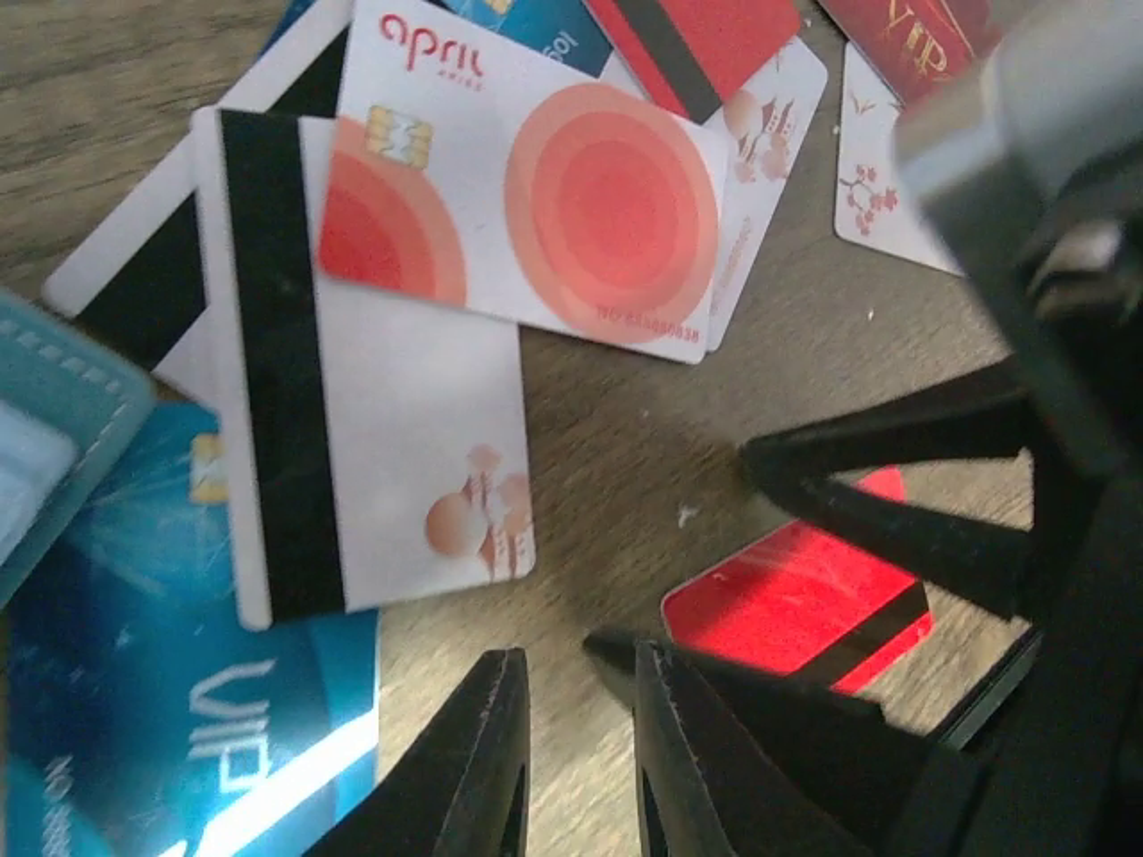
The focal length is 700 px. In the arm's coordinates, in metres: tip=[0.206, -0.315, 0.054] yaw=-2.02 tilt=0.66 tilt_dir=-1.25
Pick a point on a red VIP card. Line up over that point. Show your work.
Red VIP card: at (692, 52)
Spot straight below the gripper: (465, 616)
Offset right in the image ≈ 0.053 m
Offset up in the image ≈ 0.122 m
Image right, in the arm's axes = (cos(yaw), sin(yaw)) = (cos(-2.02), sin(-2.02)) = (-0.434, -0.901)
Image up, in the arm's axes = (-sin(yaw), cos(yaw)) = (0.901, -0.434)
Move = offset right · image right + offset up · image up = 0.053 · (-0.434, -0.901) + 0.122 · (0.901, -0.434) = (0.087, -0.101) m
Target = tip + move = (0.206, -0.315) + (0.087, -0.101) = (0.293, -0.416) m
Length of the move = √(0.087² + (-0.101)²) = 0.133 m
Lined up before the move (within 0.02 m)? 0.133 ≥ 0.02, so no
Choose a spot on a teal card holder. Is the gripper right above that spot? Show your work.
Teal card holder: at (61, 379)
Spot straight below the gripper: (465, 616)
Offset right in the image ≈ -0.063 m
Offset up in the image ≈ 0.043 m
Image right, in the arm's axes = (cos(yaw), sin(yaw)) = (cos(-2.02), sin(-2.02)) = (-0.434, -0.901)
Image up, in the arm's axes = (-sin(yaw), cos(yaw)) = (0.901, -0.434)
Move = offset right · image right + offset up · image up = -0.063 · (-0.434, -0.901) + 0.043 · (0.901, -0.434) = (0.066, 0.038) m
Target = tip + move = (0.206, -0.315) + (0.066, 0.038) = (0.272, -0.277) m
Length of the move = √(0.066² + 0.038²) = 0.076 m
Lined up (within 0.02 m)? 0.076 ≥ 0.02, so no
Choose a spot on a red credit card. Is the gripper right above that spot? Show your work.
Red credit card: at (799, 606)
Spot straight below the gripper: (465, 616)
Offset right in the image ≈ 0.089 m
Offset up in the image ≈ -0.009 m
Image right, in the arm's axes = (cos(yaw), sin(yaw)) = (cos(-2.02), sin(-2.02)) = (-0.434, -0.901)
Image up, in the arm's axes = (-sin(yaw), cos(yaw)) = (0.901, -0.434)
Move = offset right · image right + offset up · image up = 0.089 · (-0.434, -0.901) + (-0.009) · (0.901, -0.434) = (-0.047, -0.076) m
Target = tip + move = (0.206, -0.315) + (-0.047, -0.076) = (0.159, -0.391) m
Length of the move = √((-0.047)² + (-0.076)²) = 0.089 m
Lined up (within 0.02 m)? 0.089 ≥ 0.02, so no
